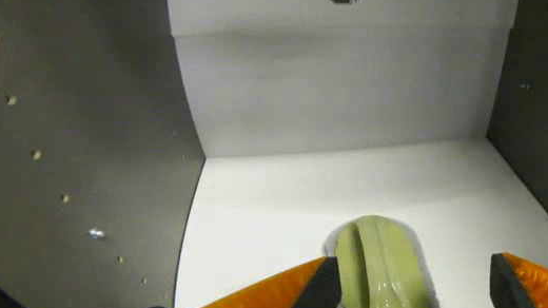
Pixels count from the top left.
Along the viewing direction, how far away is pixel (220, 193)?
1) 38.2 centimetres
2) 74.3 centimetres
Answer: 1
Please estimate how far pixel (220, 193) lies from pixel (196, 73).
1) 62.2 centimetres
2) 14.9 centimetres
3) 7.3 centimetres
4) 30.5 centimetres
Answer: 2
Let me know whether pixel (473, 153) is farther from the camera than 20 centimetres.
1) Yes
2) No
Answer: 1
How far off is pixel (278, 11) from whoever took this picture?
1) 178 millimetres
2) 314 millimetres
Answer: 2
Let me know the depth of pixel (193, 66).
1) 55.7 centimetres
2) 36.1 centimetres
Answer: 2
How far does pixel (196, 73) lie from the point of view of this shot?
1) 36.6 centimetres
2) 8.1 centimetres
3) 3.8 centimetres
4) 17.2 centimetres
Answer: 1
